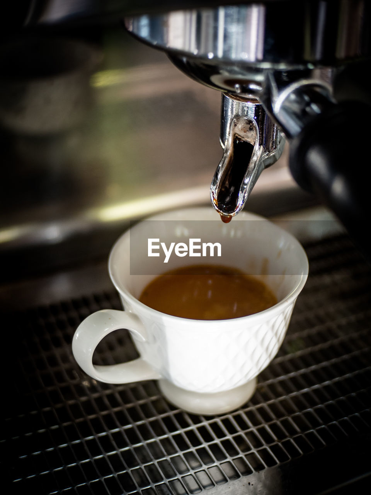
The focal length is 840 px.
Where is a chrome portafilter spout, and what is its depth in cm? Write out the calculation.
Position in the image: (243, 153)
Endpoints: (227, 220), (254, 99)
Size in the image = √((254 − 227)² + (220 − 99)²) = 124 px
Real size ≈ 3.7 cm
Distance from the camera = focal length × real size ÷ size in the image = 840 × 3.7 ÷ 124 = 25.1 cm
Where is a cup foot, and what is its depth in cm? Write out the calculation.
Position in the image: (208, 399)
Endpoints: (165, 398), (249, 398)
Size in the image = 249 − 165 = 84 px
Real size ≈ 3.0 cm
Distance from the camera = focal length × real size ÷ size in the image = 840 × 3.0 ÷ 84 = 30.0 cm
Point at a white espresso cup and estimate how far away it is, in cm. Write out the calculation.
Position in the image: (187, 342)
Endpoints: (106, 381), (288, 233)
Size in the image = √((288 − 106)² + (381 − 233)²) = 235 px
Real size ≈ 8.1 cm
Distance from the camera = focal length × real size ÷ size in the image = 840 × 8.1 ÷ 235 = 29.0 cm
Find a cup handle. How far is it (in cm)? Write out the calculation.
Position in the image: (97, 334)
Endpoints: (85, 318), (141, 379)
Size in the image = √((141 − 85)² + (379 − 318)²) = 83 px
Real size ≈ 2.8 cm
Distance from the camera = focal length × real size ÷ size in the image = 840 × 2.8 ÷ 83 = 28.3 cm
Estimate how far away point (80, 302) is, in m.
0.335
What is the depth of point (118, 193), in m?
0.365
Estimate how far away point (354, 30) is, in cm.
21.4
